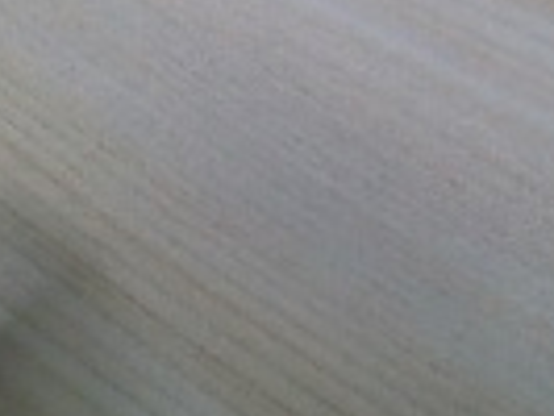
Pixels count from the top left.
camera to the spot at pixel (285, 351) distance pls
Somewhere near 0.102 meters.
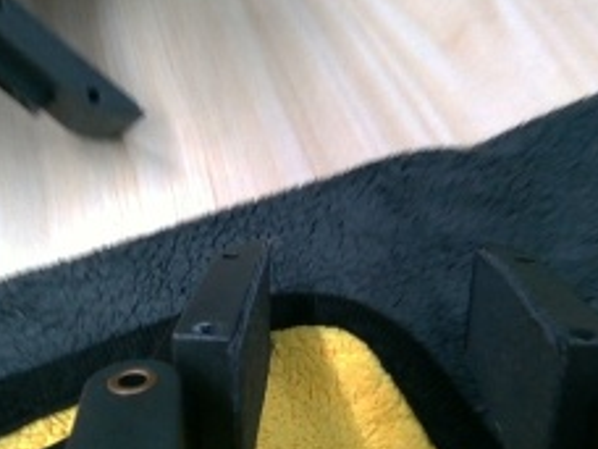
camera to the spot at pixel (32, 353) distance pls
Somewhere near 0.105 meters.
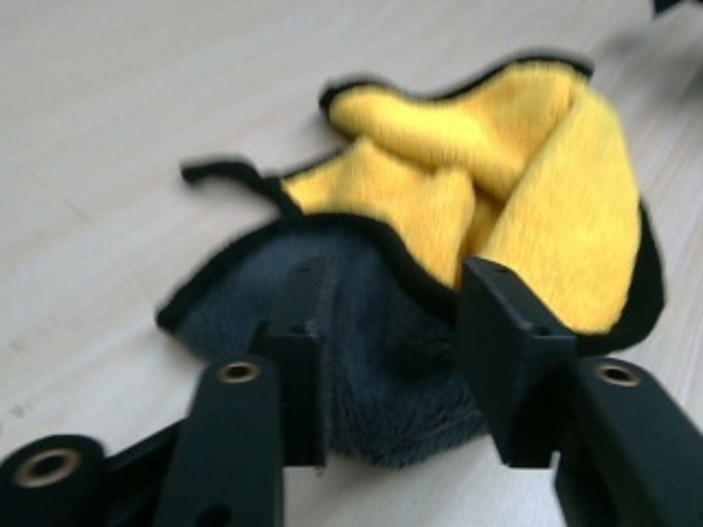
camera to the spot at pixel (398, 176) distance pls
Somewhere near 0.217 meters.
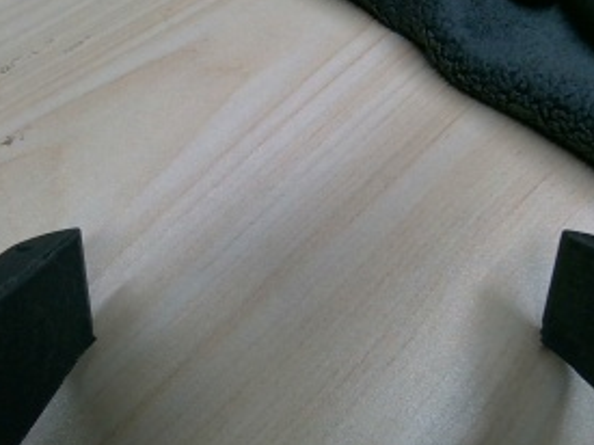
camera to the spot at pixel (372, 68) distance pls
Somewhere near 0.130 meters.
